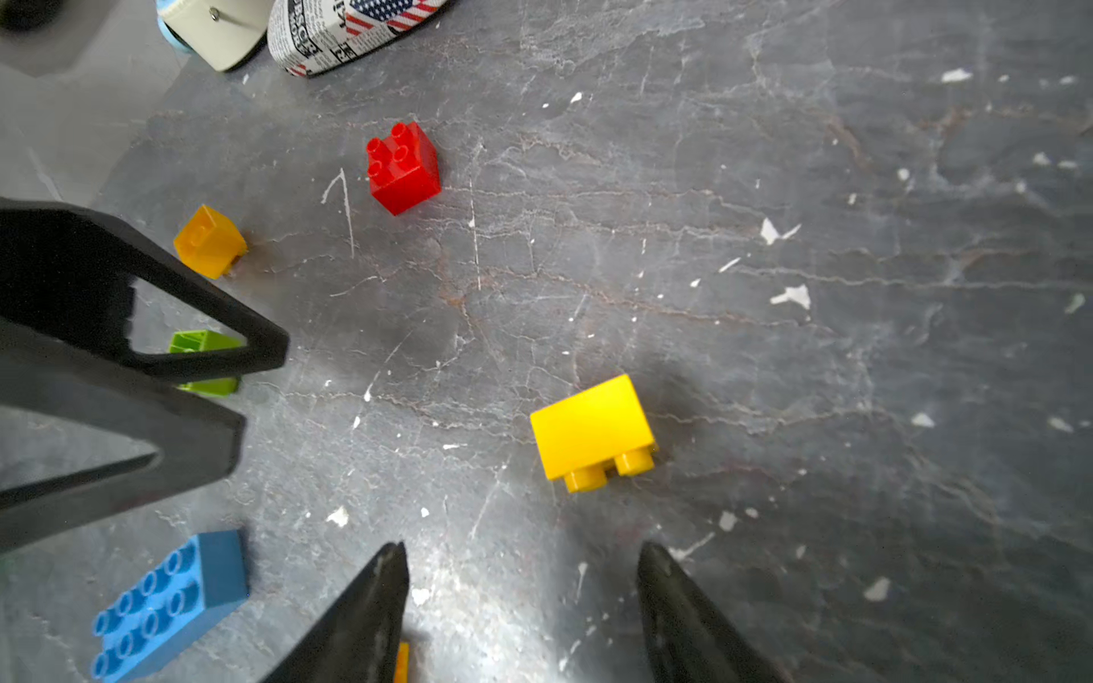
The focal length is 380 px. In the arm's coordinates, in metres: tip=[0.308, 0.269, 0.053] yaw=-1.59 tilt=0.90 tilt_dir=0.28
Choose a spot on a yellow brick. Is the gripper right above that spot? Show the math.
Yellow brick: at (591, 436)
Spot straight below the gripper: (570, 545)
Gap right in the picture ≈ 0.015 m
Gap up in the picture ≈ 0.029 m
Picture right, in the arm's axes = (cos(yaw), sin(yaw)) = (cos(-1.59), sin(-1.59)) = (-0.019, -1.000)
Picture up, in the arm's axes = (-sin(yaw), cos(yaw)) = (1.000, -0.019)
Move = gap right * picture right + gap up * picture up = 0.015 * (-0.019, -1.000) + 0.029 * (1.000, -0.019) = (0.029, -0.016) m
New position = tip + move = (0.308, 0.269) + (0.029, -0.016) = (0.337, 0.253) m
Length of the move = sqrt(0.029^2 + (-0.016)^2) = 0.033 m
Lined up (within 0.02 m)? 0.033 >= 0.02, so no
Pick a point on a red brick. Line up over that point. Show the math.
Red brick: at (402, 165)
Spot straight below the gripper: (570, 545)
Gap right in the picture ≈ -0.073 m
Gap up in the picture ≈ 0.158 m
Picture right, in the arm's axes = (cos(yaw), sin(yaw)) = (cos(-1.59), sin(-1.59)) = (-0.019, -1.000)
Picture up, in the arm's axes = (-sin(yaw), cos(yaw)) = (1.000, -0.019)
Move = gap right * picture right + gap up * picture up = -0.073 * (-0.019, -1.000) + 0.158 * (1.000, -0.019) = (0.159, 0.070) m
New position = tip + move = (0.308, 0.269) + (0.159, 0.070) = (0.467, 0.339) m
Length of the move = sqrt(0.159^2 + 0.070^2) = 0.174 m
Lined up already (within 0.02 m)? 0.174 >= 0.02, so no
